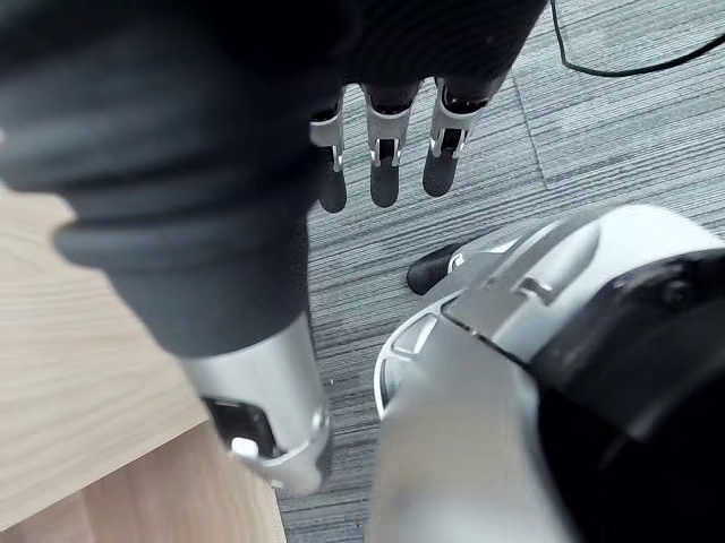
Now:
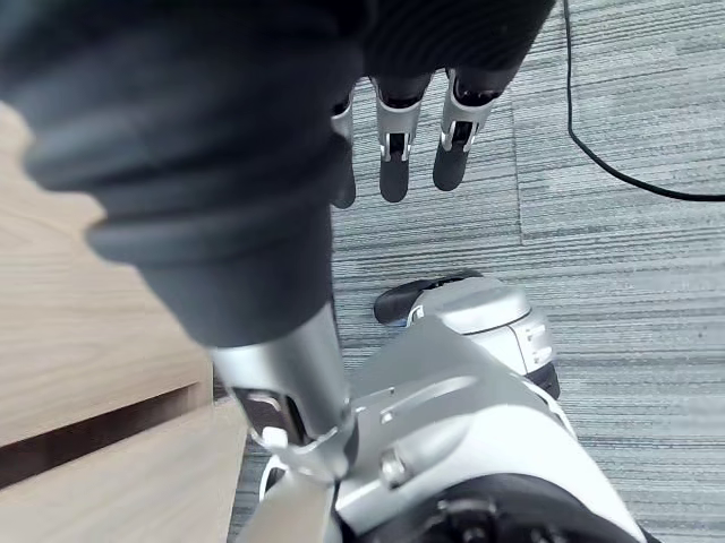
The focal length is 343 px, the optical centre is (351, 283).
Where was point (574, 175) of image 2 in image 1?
[584, 111]
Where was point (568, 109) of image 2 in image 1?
[562, 49]
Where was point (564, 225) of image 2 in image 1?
[585, 162]
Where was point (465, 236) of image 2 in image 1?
[486, 194]
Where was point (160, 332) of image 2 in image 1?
hidden
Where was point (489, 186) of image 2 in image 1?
[501, 138]
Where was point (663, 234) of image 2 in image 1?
[683, 151]
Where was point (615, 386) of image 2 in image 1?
hidden
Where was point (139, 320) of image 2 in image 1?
hidden
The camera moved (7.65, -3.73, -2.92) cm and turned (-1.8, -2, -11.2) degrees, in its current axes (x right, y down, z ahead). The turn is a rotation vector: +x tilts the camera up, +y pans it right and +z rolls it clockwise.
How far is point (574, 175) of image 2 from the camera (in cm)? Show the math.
Match in image 1: (584, 111)
Lens distortion: small
Corrected for the turn = (584, 111) rotated by (1.8, 2, 11.2) degrees = (637, 145)
Parallax in x = 637 - 574 = 63 px
Pixels from centre = 637 - 351 = 286 px
Depth = (focal length * move right - pixels from centre * move ahead) / parallax = (343 * 7.65 - 286 * (-2.92)) / 63 = (2623.95 - (-835.12)) / 63 = 3459.07 / 63 = 54.9 cm
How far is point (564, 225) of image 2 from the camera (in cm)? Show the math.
Match in image 1: (585, 162)
Lens distortion: small
Corrected for the turn = (585, 162) rotated by (1.8, 2, 11.2) degrees = (626, 197)
Parallax in x = 626 - 564 = 62 px
Pixels from centre = 626 - 351 = 275 px
Depth = (focal length * move right - pixels from centre * move ahead) / parallax = (343 * 7.65 - 275 * (-2.92)) / 62 = (2623.95 - (-803)) / 62 = 3426.95 / 62 = 55.3 cm
